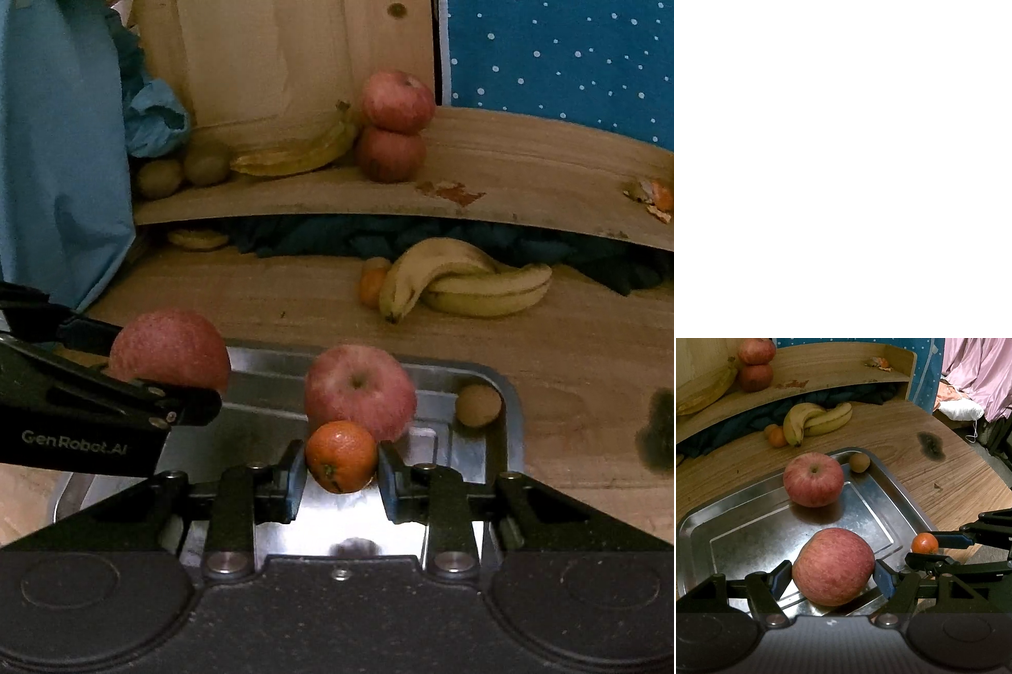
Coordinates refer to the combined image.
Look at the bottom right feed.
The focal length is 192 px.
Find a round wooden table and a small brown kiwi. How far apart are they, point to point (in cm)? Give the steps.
Round wooden table: at (934, 467), depth ~ 27.7 cm
Small brown kiwi: at (859, 462), depth ~ 25.1 cm
Gap across the image ~ 13.3 cm
Depth gap = 27.7 - 25.1 = 2.6 cm
Distance = sqrt(gap across the image**2 + depth gap**2) = sqrt(13.3**2 + 2.6**2) = 13.6 cm
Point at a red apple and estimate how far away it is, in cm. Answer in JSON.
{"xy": [833, 566], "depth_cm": 12.5}
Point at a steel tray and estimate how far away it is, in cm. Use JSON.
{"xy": [701, 524], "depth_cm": 21.8}
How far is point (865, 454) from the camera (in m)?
0.255
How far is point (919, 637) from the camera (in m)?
0.047
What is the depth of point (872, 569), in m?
0.139
